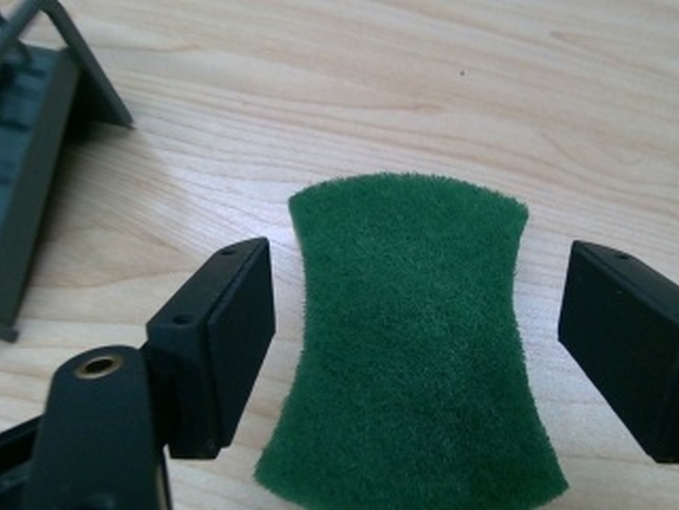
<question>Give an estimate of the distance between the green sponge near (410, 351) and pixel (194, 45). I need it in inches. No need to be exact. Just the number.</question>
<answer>7</answer>
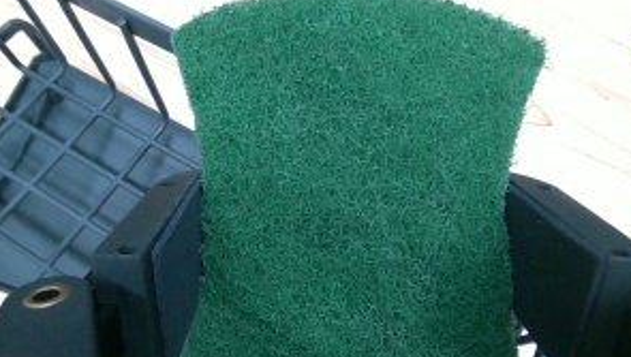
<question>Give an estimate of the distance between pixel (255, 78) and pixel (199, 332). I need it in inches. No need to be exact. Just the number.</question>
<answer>2</answer>
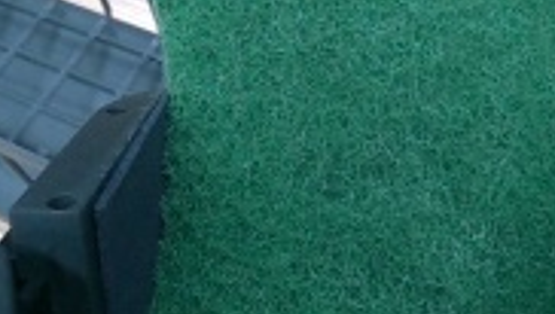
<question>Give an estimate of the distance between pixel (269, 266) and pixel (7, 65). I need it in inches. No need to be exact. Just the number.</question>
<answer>9</answer>
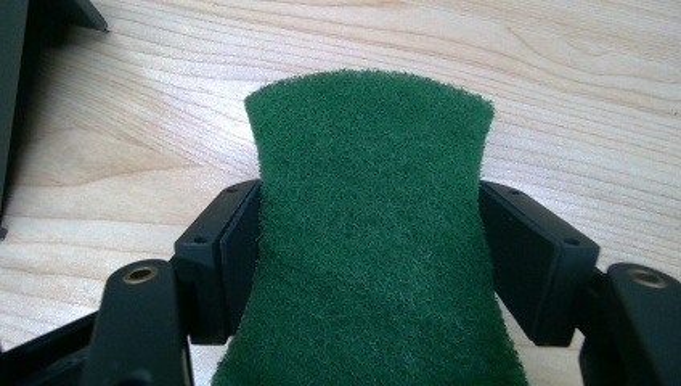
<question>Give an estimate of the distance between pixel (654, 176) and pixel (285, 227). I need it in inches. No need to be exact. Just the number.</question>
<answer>5</answer>
